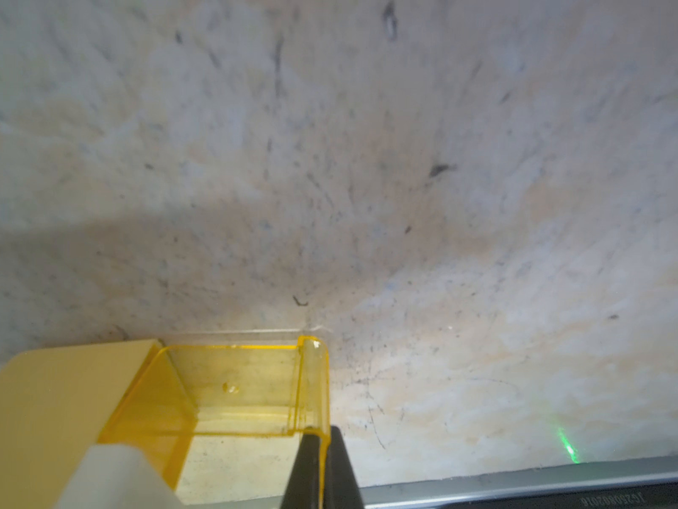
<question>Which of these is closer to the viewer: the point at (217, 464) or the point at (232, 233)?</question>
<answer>The point at (232, 233).</answer>
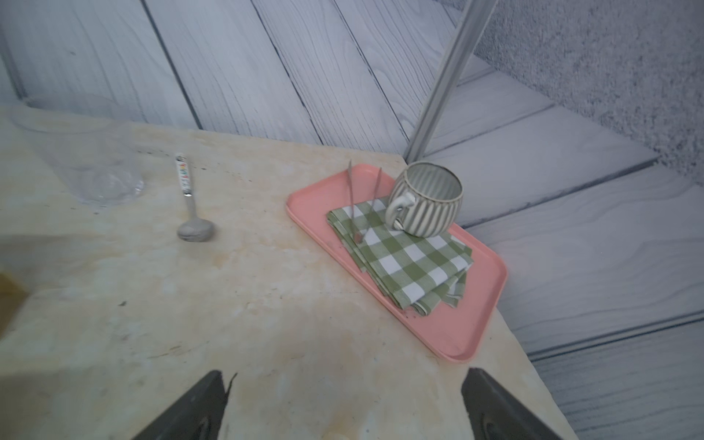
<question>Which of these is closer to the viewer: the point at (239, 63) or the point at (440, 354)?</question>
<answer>The point at (440, 354).</answer>
